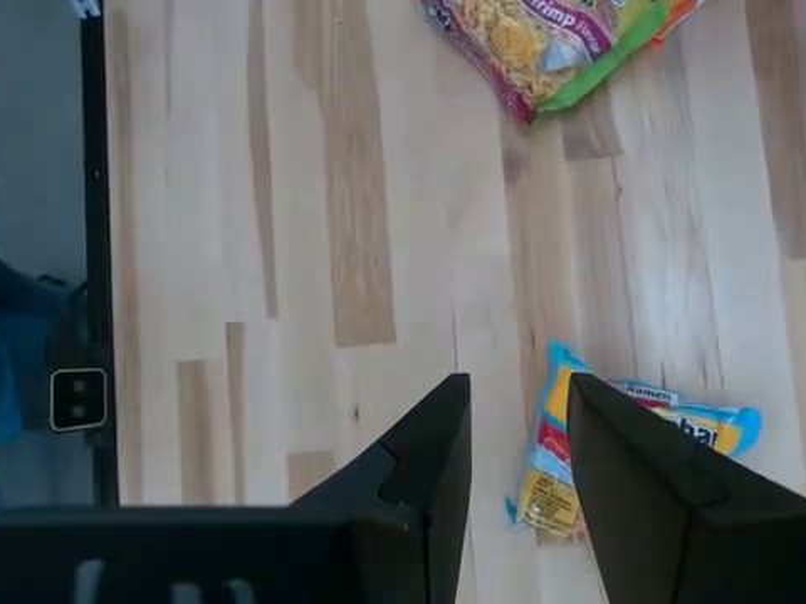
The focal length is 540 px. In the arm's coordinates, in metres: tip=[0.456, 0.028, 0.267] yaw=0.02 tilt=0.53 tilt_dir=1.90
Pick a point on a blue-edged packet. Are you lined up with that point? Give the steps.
Blue-edged packet: at (554, 450)
Where the gripper would land: (553, 388)
Gap right in the image ≈ 0.000 m
Gap up in the image ≈ -0.038 m
Image right, in the arm's axes = (cos(yaw), sin(yaw)) = (cos(0.02), sin(0.02)) = (1.000, 0.020)
Image up, in the arm's axes = (-sin(yaw), cos(yaw)) = (-0.020, 1.000)
Move = gap right · image right + gap up · image up = 0.000 · (1.000, 0.020) + (-0.038) · (-0.020, 1.000) = (0.001, -0.038) m
New position = tip + move = (0.456, 0.028) + (0.001, -0.038) = (0.457, -0.010) m
Distance to move = √(0.001² + (-0.038)²) = 0.038 m
Lined up (within 0.02 m)? 0.038 ≥ 0.02, so no
